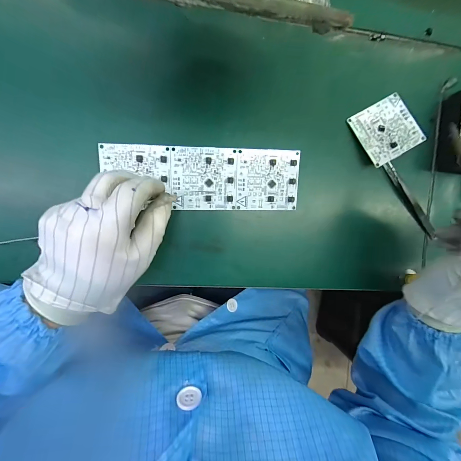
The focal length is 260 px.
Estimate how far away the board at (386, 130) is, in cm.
30.3
